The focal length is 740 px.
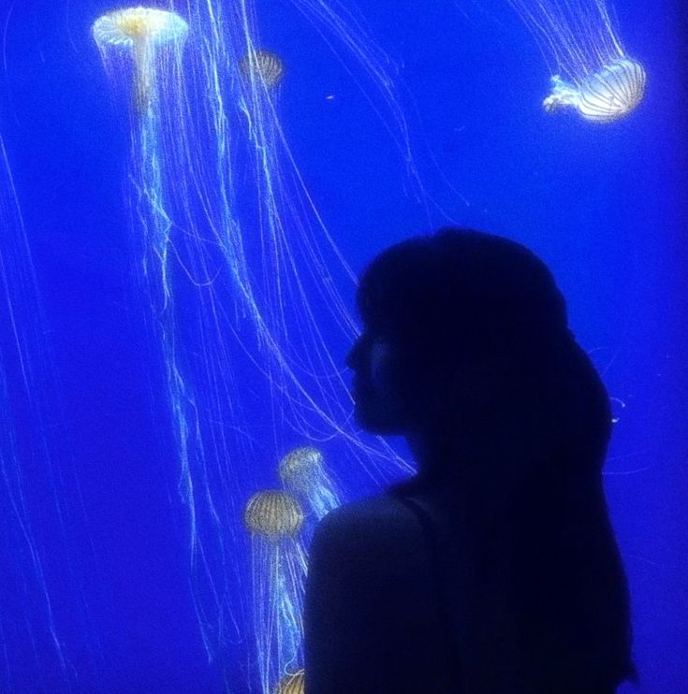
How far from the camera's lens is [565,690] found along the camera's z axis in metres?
1.05

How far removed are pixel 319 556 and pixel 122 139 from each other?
4.37ft

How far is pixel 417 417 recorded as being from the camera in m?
1.07

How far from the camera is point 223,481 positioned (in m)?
1.83

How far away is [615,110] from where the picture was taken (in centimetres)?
182

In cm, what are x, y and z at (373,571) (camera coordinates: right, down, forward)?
(3, 27, 87)

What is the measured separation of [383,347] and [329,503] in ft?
2.52

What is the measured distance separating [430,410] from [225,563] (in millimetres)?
965

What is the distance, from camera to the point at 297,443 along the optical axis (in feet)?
5.91

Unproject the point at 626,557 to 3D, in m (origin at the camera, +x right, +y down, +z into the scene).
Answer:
(0.69, 0.52, 1.80)

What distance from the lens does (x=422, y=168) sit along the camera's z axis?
1836 millimetres

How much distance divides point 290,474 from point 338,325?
1.26ft

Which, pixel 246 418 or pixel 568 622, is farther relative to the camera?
pixel 246 418

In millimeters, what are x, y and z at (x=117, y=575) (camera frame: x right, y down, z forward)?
(-553, 559, 1798)

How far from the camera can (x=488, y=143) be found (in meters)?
1.83

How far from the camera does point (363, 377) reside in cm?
112

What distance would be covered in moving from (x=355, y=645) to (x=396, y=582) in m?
0.09

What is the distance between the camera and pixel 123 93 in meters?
1.84

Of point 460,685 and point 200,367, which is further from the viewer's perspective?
point 200,367

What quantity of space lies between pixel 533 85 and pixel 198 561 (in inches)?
56.8

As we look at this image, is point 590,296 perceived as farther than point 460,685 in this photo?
Yes
